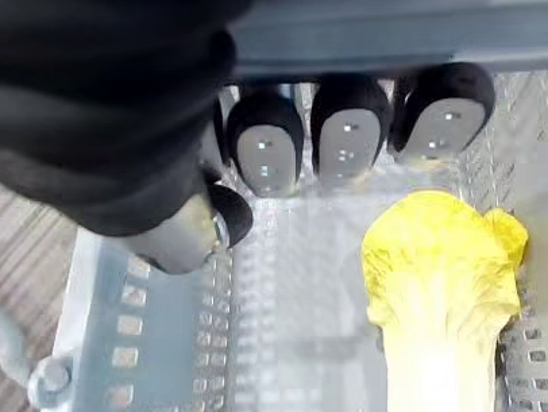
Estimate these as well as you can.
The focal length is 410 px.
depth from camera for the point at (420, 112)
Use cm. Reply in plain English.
The camera sees the point at (420, 112) at a depth of 8.3 cm.
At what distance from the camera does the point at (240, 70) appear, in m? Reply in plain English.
The range from the camera to the point at (240, 70) is 0.080 m.
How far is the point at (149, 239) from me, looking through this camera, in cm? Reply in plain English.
The distance from the camera to the point at (149, 239) is 8.2 cm.
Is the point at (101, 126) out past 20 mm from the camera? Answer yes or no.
yes
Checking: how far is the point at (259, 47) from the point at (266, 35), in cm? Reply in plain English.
The estimated distance from the point at (266, 35) to the point at (259, 47) is 0.3 cm.
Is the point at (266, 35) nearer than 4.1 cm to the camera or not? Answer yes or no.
no
